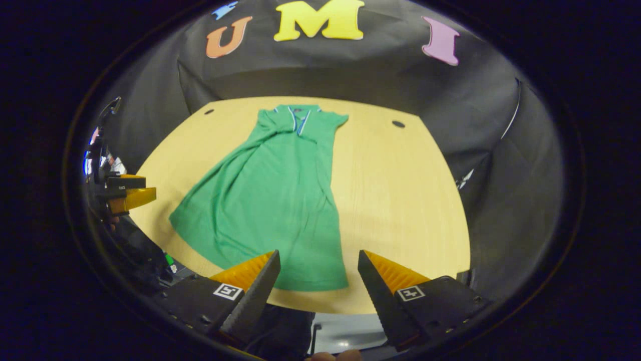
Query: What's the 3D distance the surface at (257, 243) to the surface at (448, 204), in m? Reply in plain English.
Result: About 0.427 m apart.
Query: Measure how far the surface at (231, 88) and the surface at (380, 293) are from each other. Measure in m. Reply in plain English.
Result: Best guess: 0.940 m.
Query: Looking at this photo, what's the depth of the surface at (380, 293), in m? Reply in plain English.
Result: The depth is 0.079 m.
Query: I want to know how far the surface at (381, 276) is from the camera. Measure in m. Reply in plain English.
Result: The camera is 0.092 m from the surface at (381, 276).
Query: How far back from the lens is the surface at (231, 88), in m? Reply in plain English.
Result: Somewhere near 0.570 m.
